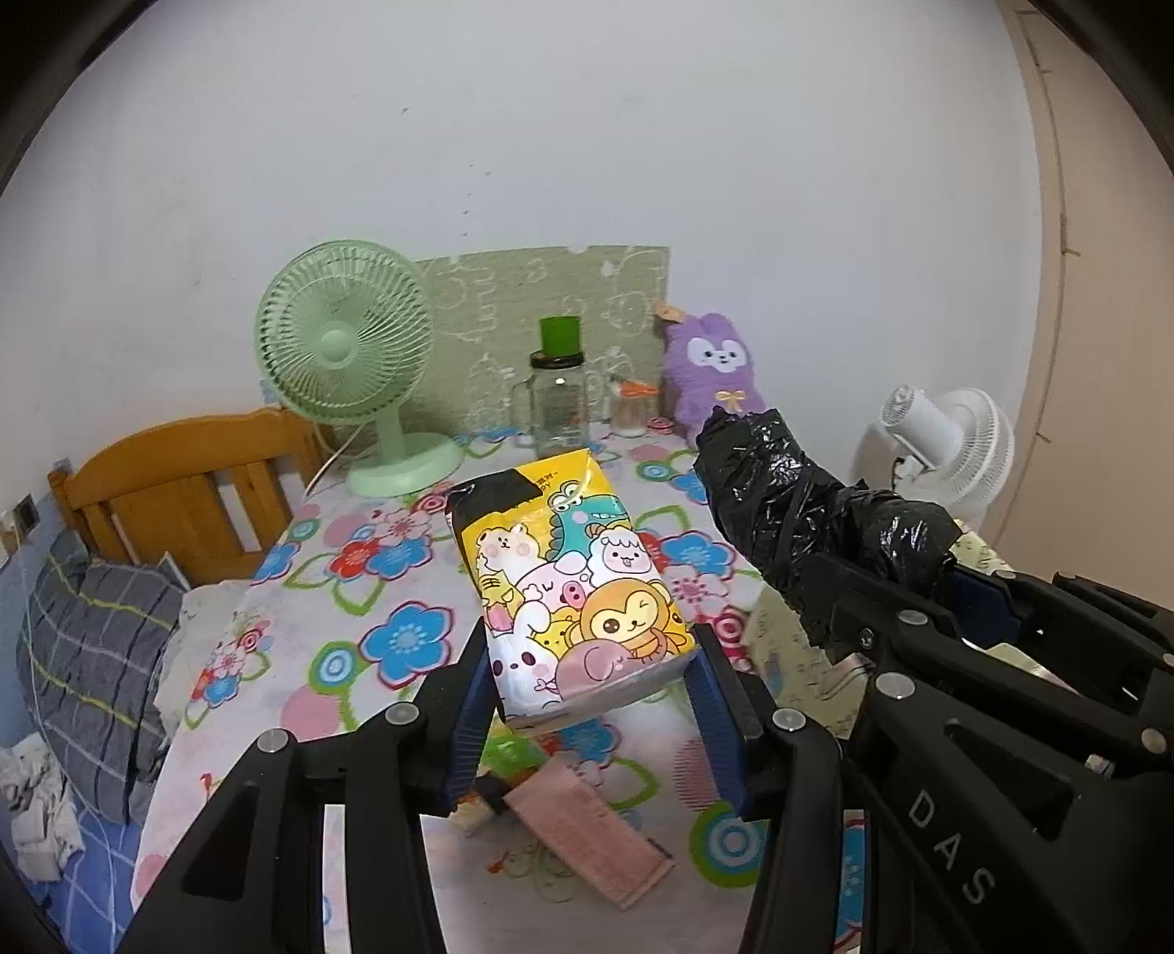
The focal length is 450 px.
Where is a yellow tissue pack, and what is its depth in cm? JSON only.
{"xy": [569, 580], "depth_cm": 11.1}
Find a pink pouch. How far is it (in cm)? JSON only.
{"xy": [588, 837], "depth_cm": 19.3}
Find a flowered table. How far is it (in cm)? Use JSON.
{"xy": [353, 646], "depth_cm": 32.8}
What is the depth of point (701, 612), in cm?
35.9
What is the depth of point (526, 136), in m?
0.47
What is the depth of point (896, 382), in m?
0.76
